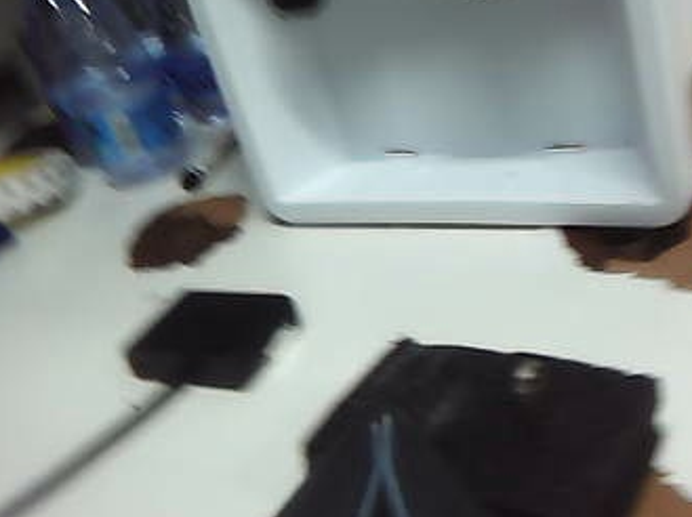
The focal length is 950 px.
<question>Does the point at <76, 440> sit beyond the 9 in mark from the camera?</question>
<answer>Yes</answer>
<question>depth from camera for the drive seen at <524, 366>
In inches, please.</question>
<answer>12.4 in</answer>
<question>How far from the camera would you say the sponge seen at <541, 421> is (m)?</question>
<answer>0.295 m</answer>
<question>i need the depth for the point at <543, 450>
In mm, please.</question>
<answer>286 mm</answer>
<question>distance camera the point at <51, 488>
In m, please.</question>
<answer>0.433 m</answer>
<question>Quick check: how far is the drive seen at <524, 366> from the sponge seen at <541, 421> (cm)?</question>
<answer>2.5 cm</answer>
